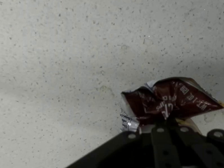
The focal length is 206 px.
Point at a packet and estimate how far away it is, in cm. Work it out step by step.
Pixel: (174, 98)
Endpoints: (169, 77), (177, 117)
Size in pixels = √((177 − 169)² + (117 − 77)²) = 41 px
True size ≈ 3.0 cm
Distance = focal length × true size ÷ size in pixels = 206 × 3.0 ÷ 41 = 15.1 cm
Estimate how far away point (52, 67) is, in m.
0.25
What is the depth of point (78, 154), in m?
0.31
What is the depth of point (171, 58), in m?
0.24
